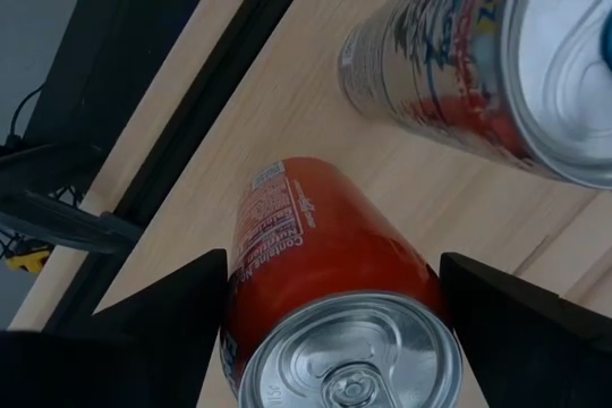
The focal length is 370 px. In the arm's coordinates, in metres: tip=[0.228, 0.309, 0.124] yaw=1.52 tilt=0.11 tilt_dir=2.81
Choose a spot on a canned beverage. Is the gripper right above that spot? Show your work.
Canned beverage: pixel (337, 340)
Spot straight below the gripper: (344, 271)
Offset right in the image ~ -0.005 m
Offset up in the image ~ 0.000 m
Image right, in the arm's axes = (cos(yaw), sin(yaw)) = (cos(1.52), sin(1.52)) = (0.051, 0.999)
Image up, in the arm's axes = (-sin(yaw), cos(yaw)) = (-0.999, 0.051)
Move = offset right * image right + offset up * image up = -0.005 * (0.051, 0.999) + 0.000 * (-0.999, 0.051) = (0.000, -0.005) m
Target = tip + move = (0.228, 0.309) + (0.000, -0.005) = (0.228, 0.304) m
Length of the move = sqrt(0.000**2 + (-0.005)**2) = 0.005 m
Lined up (within 0.02 m)? 0.005 < 0.02, so yes
